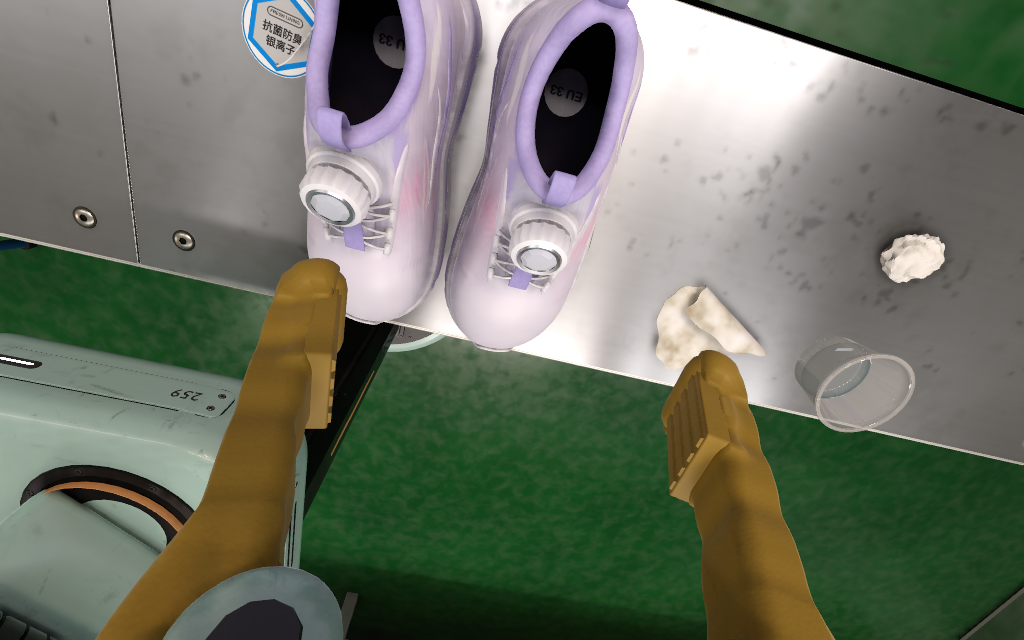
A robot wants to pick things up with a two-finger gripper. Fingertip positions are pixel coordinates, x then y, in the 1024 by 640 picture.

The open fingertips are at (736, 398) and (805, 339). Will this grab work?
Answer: No

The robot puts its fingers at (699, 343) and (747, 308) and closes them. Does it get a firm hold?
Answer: Yes

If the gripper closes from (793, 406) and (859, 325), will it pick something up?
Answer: Yes

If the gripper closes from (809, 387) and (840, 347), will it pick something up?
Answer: No

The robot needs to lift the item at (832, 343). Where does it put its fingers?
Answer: [[790, 409], [887, 332]]

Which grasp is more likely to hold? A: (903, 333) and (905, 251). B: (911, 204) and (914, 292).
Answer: B

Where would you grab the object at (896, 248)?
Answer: [[878, 290], [933, 217]]

